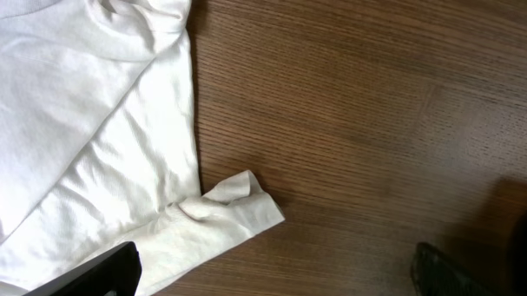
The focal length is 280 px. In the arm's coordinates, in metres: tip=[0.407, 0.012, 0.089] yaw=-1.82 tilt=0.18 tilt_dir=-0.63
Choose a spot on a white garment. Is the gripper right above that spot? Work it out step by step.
White garment: at (99, 174)
Going straight down, the gripper lands at: (267, 165)
Offset right in the image ≈ -0.107 m
Offset up in the image ≈ -0.002 m
Image right, in the arm's axes = (cos(yaw), sin(yaw)) = (cos(-1.82), sin(-1.82)) = (-0.247, -0.969)
Image up, in the arm's axes = (-sin(yaw), cos(yaw)) = (0.969, -0.247)
Move = offset right · image right + offset up · image up = -0.107 · (-0.247, -0.969) + (-0.002) · (0.969, -0.247) = (0.024, 0.104) m
New position = tip + move = (0.407, 0.012) + (0.024, 0.104) = (0.431, 0.116) m
Distance to move = √(0.024² + 0.104²) = 0.107 m
Lined up (within 0.02 m)? 0.107 ≥ 0.02, so no
